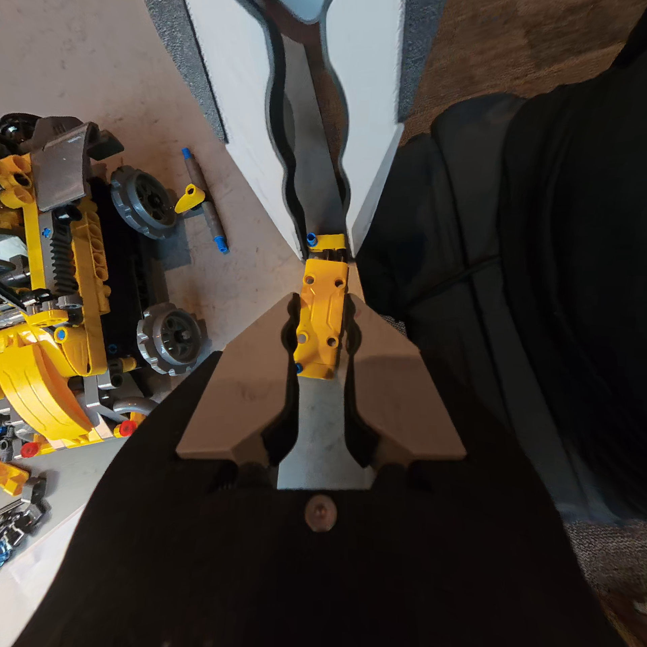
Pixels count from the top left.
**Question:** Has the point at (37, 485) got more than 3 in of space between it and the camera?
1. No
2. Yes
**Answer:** 2

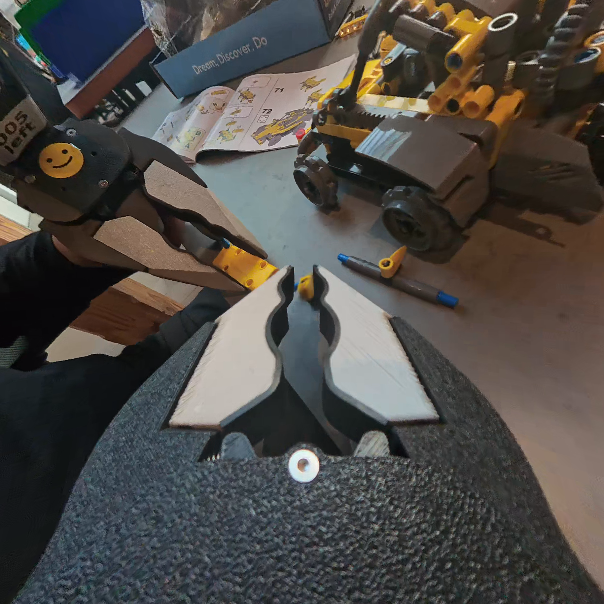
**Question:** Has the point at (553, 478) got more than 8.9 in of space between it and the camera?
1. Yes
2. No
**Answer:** 2

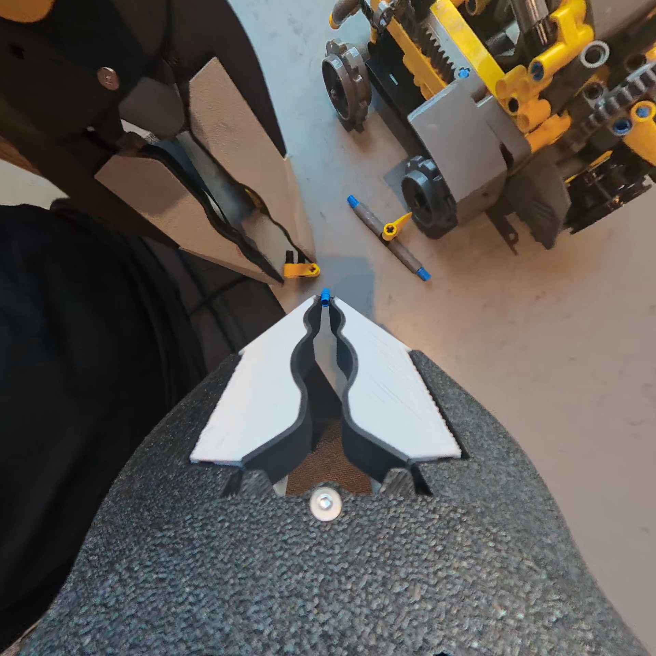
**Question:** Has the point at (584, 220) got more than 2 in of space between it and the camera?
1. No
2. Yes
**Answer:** 2

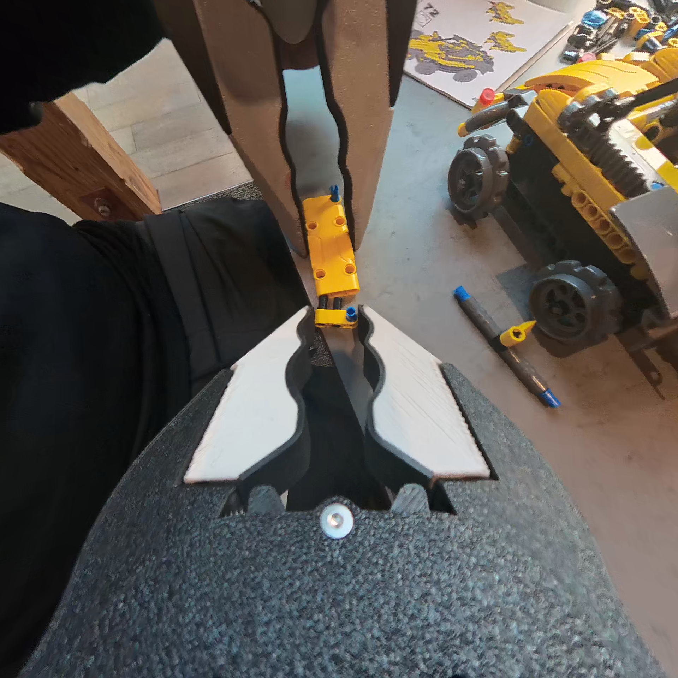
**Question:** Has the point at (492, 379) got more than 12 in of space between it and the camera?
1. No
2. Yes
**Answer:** 1

